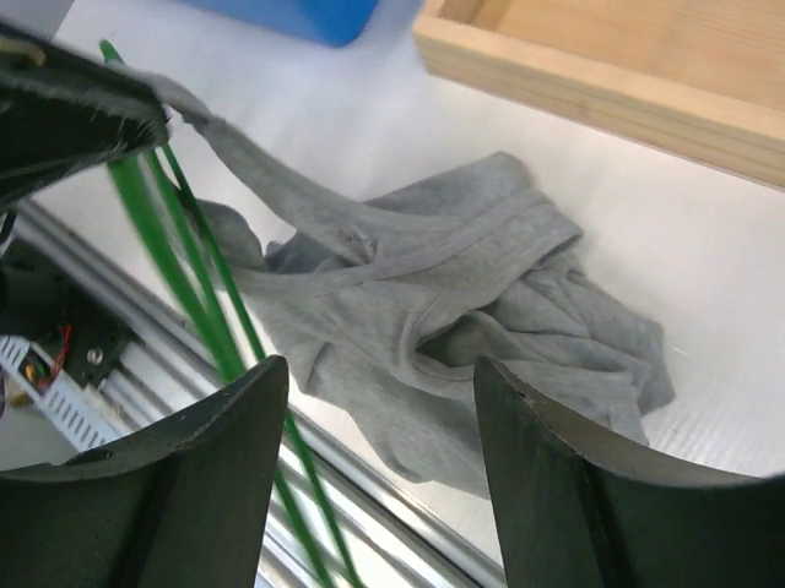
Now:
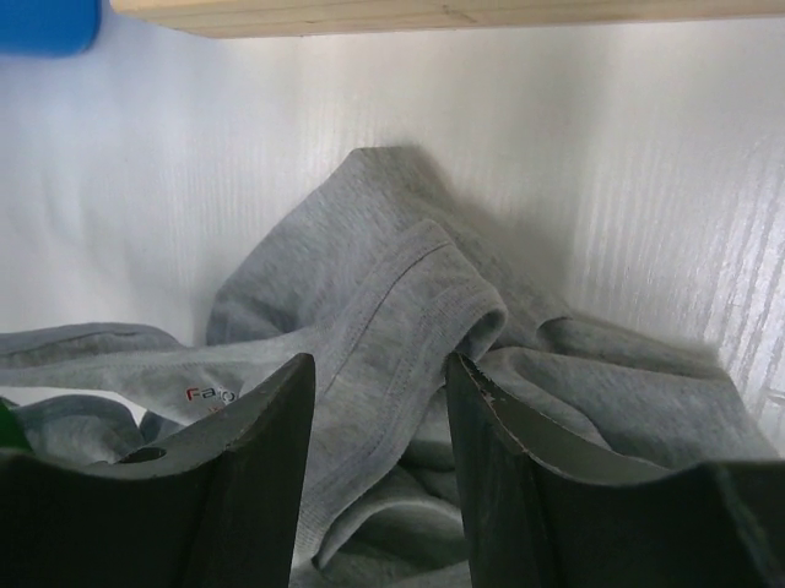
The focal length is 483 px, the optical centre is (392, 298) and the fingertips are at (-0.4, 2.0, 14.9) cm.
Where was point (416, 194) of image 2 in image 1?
[526, 184]
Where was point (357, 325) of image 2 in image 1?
[498, 221]
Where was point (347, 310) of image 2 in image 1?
[490, 213]
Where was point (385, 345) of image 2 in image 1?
[508, 237]
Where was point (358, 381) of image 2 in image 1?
[486, 250]
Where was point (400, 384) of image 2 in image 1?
[510, 259]
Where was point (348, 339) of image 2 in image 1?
[489, 227]
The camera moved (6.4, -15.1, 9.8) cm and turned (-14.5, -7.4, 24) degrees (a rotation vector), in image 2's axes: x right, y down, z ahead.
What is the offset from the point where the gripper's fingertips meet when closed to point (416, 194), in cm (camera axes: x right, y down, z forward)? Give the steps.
Match in image 1: (526, 184)
Lens distortion: small
Corrected for the turn = (526, 184) rotated by (14.5, 7.4, -24) degrees = (518, -30)
Shift in y = -30 - 194 = -224 px
Pixels from centre = -30 - 298 = -328 px
Depth = (focal length · move down - pixels from centre · move ahead) / shift = (483 · (-15.1) - (-328) · 9.8) / (-224) = (-7293.3 - (-3214.4)) / (-224) = -4078.9 / (-224) = 18.2 cm
Right of the camera = (x - centre x) · depth / focal length = (416 - 392) · 18.2 / 483 = 0.9 cm
Down from the camera = (y - centre y) · depth / focal length = (194 - 298) · 18.2 / 483 = -3.9 cm
Offset = (right, down, depth) - fingertips = (0.9, -3.9, 18.2) - (-0.4, 2.0, 14.9) = (1.3, -5.9, 3.3) cm
Is that point where the fingertips would close? no
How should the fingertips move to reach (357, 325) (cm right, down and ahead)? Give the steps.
Match in image 1: (498, 221)
Lens distortion: small
Corrected for the turn = (498, 221) rotated by (14.5, 7.4, -24) degrees = (503, 29)
Shift in y = 29 - 325 = -296 px
Pixels from centre = 29 - 298 = -269 px
Depth = (focal length · move down - pixels from centre · move ahead) / shift = (483 · (-15.1) - (-269) · 9.8) / (-296) = (-7293.3 - (-2636.2)) / (-296) = -4657.1 / (-296) = 15.7 cm
Right of the camera = (x - centre x) · depth / focal length = (357 - 392) · 15.7 / 483 = -1.1 cm
Down from the camera = (y - centre y) · depth / focal length = (325 - 298) · 15.7 / 483 = 0.9 cm
Offset = (right, down, depth) - fingertips = (-1.1, 0.9, 15.7) - (-0.4, 2.0, 14.9) = (-0.7, -1.1, 0.8) cm
Is that point where the fingertips would close? maybe
